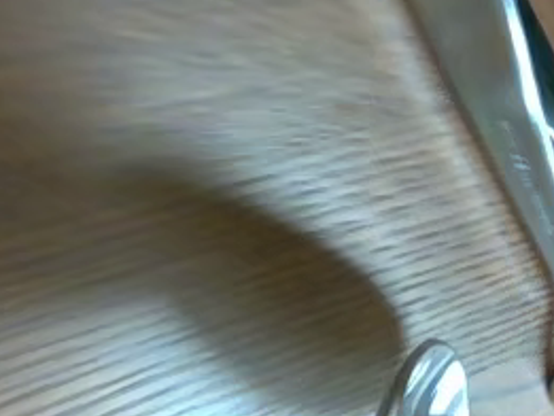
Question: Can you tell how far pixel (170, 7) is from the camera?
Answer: 8.5 cm.

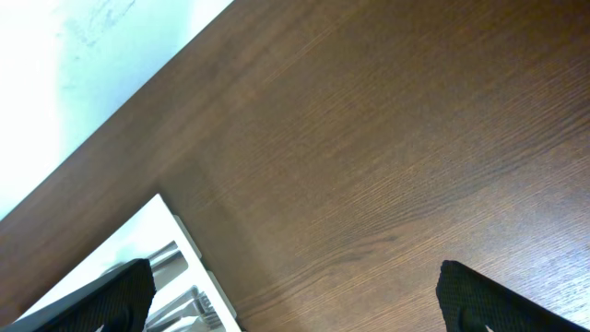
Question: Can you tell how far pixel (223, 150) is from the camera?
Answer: 45.9 cm.

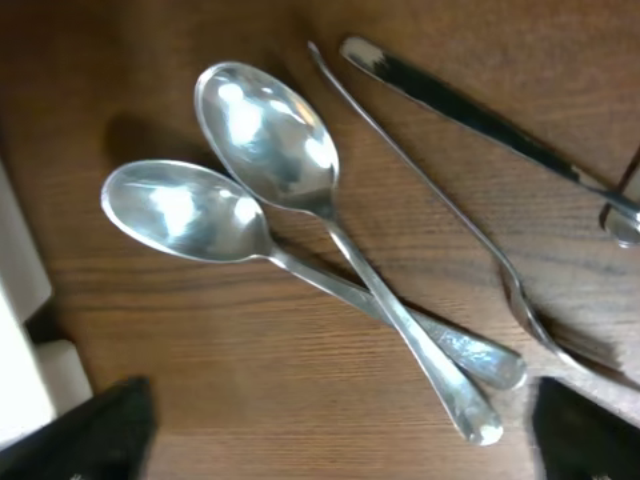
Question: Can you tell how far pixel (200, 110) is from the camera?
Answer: 16.2 cm.

